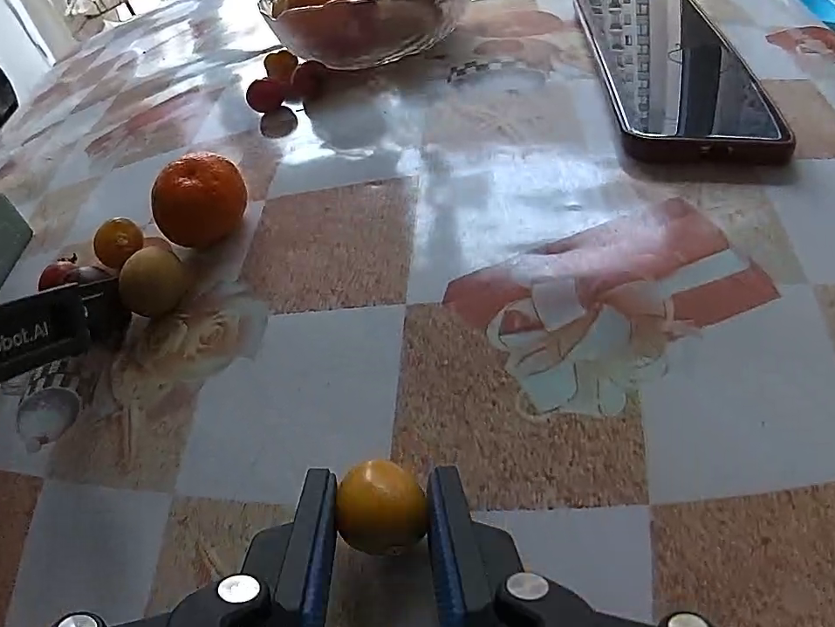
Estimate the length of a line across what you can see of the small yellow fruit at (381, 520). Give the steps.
Actual span ≈ 2.1 cm
Edges: (381, 459), (381, 555)
Apparent span = 555 - 459 = 96 px
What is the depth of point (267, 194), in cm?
21.8
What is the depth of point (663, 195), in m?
0.160
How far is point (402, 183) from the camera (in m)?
0.197
